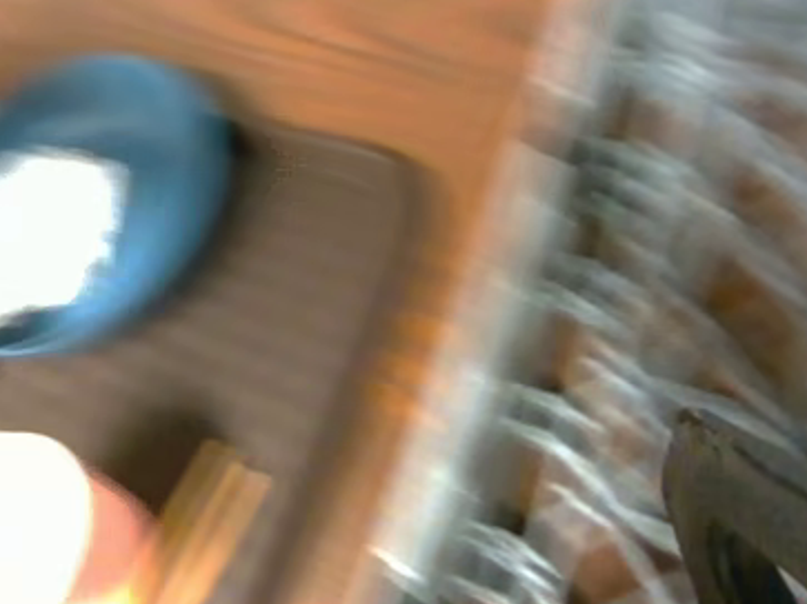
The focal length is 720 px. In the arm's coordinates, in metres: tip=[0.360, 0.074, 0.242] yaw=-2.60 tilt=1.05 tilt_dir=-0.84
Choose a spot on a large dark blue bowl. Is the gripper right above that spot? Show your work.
Large dark blue bowl: pixel (116, 105)
Spot straight below the gripper: below the image
Gap right in the image ≈ -0.199 m
Gap up in the image ≈ 0.298 m
Image right, in the arm's axes = (cos(yaw), sin(yaw)) = (cos(-2.60), sin(-2.60)) = (-0.857, -0.516)
Image up, in the arm's axes = (-sin(yaw), cos(yaw)) = (0.516, -0.857)
Move = gap right * image right + gap up * image up = -0.199 * (-0.857, -0.516) + 0.298 * (0.516, -0.857) = (0.324, -0.153) m
Goal = tip + move = (0.360, 0.074) + (0.324, -0.153) = (0.684, -0.079) m
Distance to move = sqrt(0.324^2 + (-0.153)^2) = 0.358 m
Lined up (within 0.02 m)? 0.358 >= 0.02, so no
